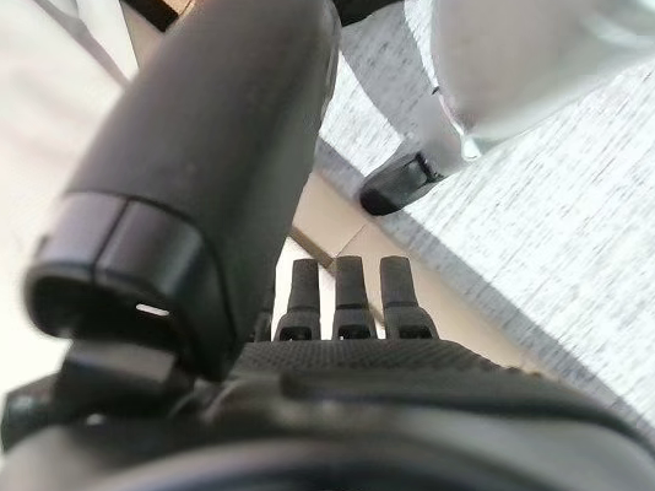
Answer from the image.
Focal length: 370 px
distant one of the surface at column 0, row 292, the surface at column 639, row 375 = surface at column 639, row 375
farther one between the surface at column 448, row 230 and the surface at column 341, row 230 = surface at column 448, row 230
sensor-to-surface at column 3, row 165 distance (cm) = 30.4
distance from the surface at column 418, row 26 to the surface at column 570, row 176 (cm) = 31.1
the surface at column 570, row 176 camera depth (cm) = 57.2
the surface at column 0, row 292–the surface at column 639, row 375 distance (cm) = 84.2
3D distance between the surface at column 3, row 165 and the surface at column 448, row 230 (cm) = 57.0
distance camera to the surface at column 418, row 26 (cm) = 57.3
